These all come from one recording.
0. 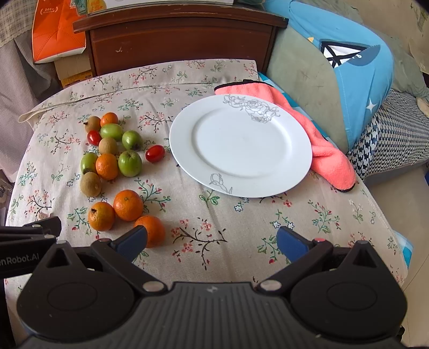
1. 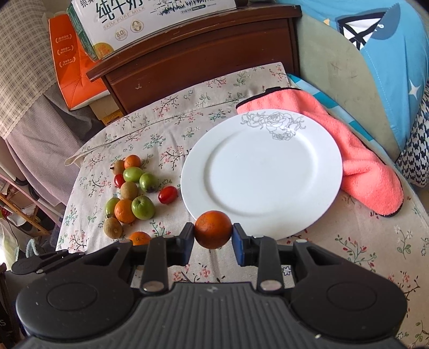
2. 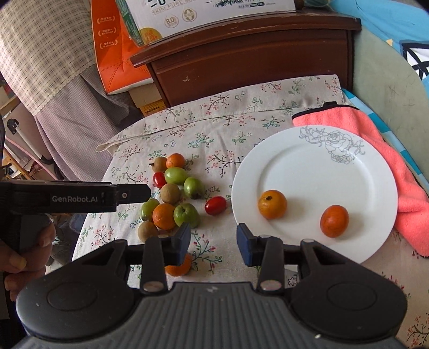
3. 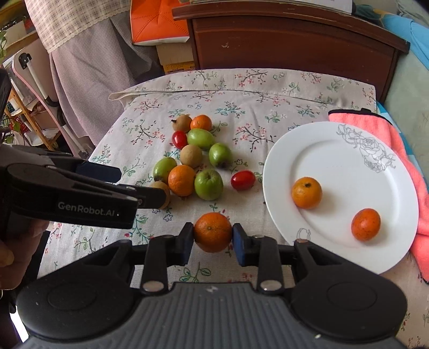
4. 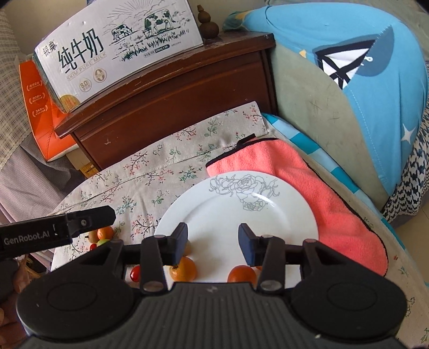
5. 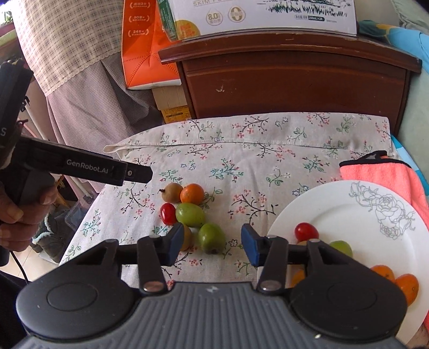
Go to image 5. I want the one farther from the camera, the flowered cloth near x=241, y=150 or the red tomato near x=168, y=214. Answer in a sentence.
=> Of the pair the flowered cloth near x=241, y=150 and the red tomato near x=168, y=214, the one farther out is the flowered cloth.
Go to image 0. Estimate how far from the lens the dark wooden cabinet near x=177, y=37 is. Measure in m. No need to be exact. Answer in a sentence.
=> In camera coordinates, the dark wooden cabinet near x=177, y=37 has a depth of 0.36 meters.
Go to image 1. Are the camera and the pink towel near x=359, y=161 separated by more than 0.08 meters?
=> yes
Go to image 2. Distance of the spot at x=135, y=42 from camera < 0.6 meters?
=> yes
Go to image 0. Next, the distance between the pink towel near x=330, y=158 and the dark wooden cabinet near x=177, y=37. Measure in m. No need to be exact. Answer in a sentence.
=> distance from the pink towel near x=330, y=158 to the dark wooden cabinet near x=177, y=37 is roughly 0.39 meters
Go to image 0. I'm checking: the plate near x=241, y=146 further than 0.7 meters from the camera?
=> no
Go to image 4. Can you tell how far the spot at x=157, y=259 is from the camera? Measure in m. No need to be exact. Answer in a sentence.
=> In camera coordinates, the spot at x=157, y=259 has a depth of 0.07 meters.
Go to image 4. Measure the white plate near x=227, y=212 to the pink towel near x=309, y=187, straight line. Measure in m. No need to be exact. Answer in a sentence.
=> The real-world distance between the white plate near x=227, y=212 and the pink towel near x=309, y=187 is approximately 0.11 meters.
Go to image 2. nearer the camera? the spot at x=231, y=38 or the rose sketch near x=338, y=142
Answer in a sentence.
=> The nearer to the camera, of the spot at x=231, y=38 and the rose sketch near x=338, y=142, is the rose sketch near x=338, y=142.
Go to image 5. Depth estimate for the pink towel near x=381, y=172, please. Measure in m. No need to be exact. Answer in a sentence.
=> As far as I can tell, the pink towel near x=381, y=172 is 0.19 meters from the camera.
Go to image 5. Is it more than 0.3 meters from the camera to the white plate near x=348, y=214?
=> no
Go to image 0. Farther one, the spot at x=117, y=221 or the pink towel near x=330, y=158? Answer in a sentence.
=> Seen from the camera, of the spot at x=117, y=221 and the pink towel near x=330, y=158 the further one is the pink towel near x=330, y=158.
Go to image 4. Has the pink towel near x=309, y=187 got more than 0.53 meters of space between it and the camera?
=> no
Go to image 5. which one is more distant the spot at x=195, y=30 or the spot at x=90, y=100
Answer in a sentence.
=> Of the spot at x=195, y=30 and the spot at x=90, y=100, the one farther from the camera is the spot at x=90, y=100.
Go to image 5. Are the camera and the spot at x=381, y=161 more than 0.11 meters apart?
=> yes
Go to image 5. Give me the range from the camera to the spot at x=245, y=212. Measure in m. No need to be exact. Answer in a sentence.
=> The depth at the spot at x=245, y=212 is 0.23 meters.
